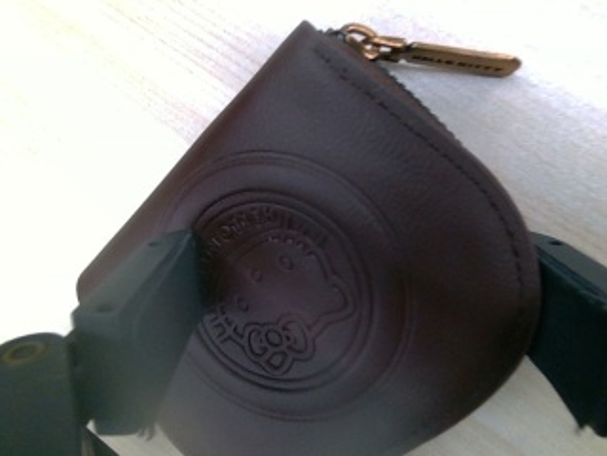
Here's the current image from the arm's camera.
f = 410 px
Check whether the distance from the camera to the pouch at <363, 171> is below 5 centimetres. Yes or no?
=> no
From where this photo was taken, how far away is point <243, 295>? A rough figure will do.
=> 10 centimetres
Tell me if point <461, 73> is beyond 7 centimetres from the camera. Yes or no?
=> yes
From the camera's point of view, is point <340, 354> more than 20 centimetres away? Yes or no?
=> no
